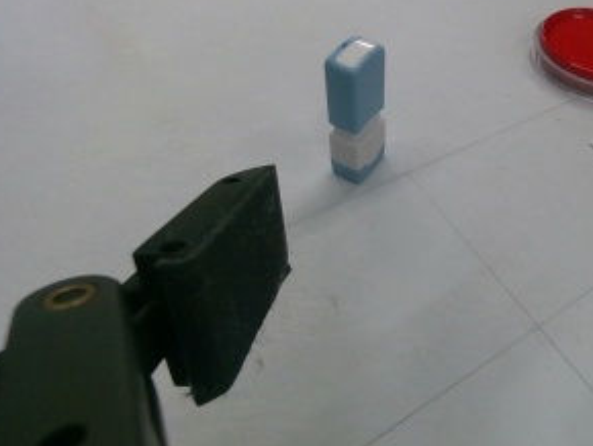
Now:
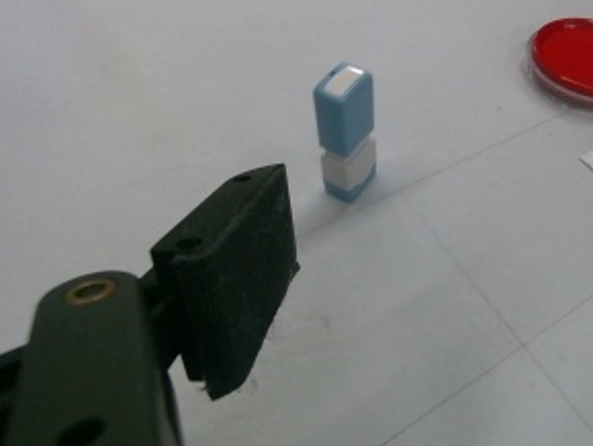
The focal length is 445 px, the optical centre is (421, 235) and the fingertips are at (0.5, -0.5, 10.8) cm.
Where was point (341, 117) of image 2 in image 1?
[352, 90]
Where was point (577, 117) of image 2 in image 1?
[587, 104]
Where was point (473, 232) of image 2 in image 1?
[484, 214]
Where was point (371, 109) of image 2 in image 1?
[382, 85]
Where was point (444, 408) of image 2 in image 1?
[458, 388]
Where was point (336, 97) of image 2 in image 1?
[348, 68]
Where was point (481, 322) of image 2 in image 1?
[494, 303]
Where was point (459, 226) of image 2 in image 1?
[469, 208]
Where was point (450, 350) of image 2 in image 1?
[463, 331]
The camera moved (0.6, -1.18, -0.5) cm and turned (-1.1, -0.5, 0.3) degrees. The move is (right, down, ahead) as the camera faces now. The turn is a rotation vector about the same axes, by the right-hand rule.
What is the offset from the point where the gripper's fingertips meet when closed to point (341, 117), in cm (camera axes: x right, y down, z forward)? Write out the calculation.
In image 1: (352, 90)
Lens distortion: small
Without the rotation = (352, 90) rotated by (1.1, 0.5, -0.3) degrees = (355, 81)
Disparity in y = 81 - 117 = -36 px
Pixels from centre = 81 - 235 = -154 px
Depth = (focal length * move down - pixels from centre * move ahead) / disparity = (445 * (-1.18) - (-154) * (-0.5)) / (-36) = (-525.1 - 77) / (-36) = -602.1 / (-36) = 16.7 cm
Right of the camera = (x - centre x) * depth / focal length = (341 - 421) * 16.7 / 445 = -3.0 cm
Down from the camera = (y - centre y) * depth / focal length = (117 - 235) * 16.7 / 445 = -4.4 cm
Offset = (right, down, depth) - fingertips = (-3.0, -4.4, 16.7) - (0.5, -0.5, 10.8) = (-3.5, -3.9, 5.9) cm
Is that point where the fingertips would close? no
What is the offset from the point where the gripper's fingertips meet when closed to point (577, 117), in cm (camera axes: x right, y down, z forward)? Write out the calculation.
In image 1: (587, 104)
Lens distortion: small
Without the rotation = (587, 104) rotated by (1.1, 0.5, -0.3) degrees = (592, 93)
Disparity in y = 93 - 117 = -24 px
Pixels from centre = 93 - 235 = -142 px
Depth = (focal length * move down - pixels from centre * move ahead) / disparity = (445 * (-1.18) - (-142) * (-0.5)) / (-24) = (-525.1 - 71) / (-24) = -596.1 / (-24) = 24.8 cm
Right of the camera = (x - centre x) * depth / focal length = (577 - 421) * 24.8 / 445 = 8.7 cm
Down from the camera = (y - centre y) * depth / focal length = (117 - 235) * 24.8 / 445 = -6.6 cm
Offset = (right, down, depth) - fingertips = (8.7, -6.6, 24.8) - (0.5, -0.5, 10.8) = (8.2, -6.1, 14.0) cm
Is that point where the fingertips would close? no
